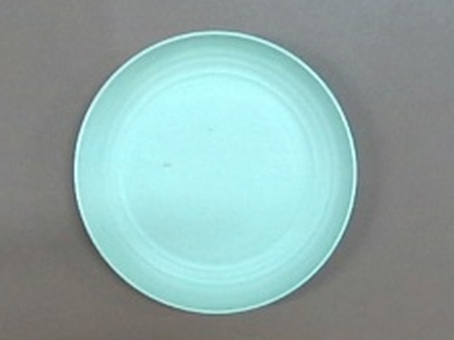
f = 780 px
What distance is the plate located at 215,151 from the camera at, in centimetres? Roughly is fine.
63 centimetres
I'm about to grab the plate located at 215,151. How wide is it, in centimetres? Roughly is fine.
22 centimetres
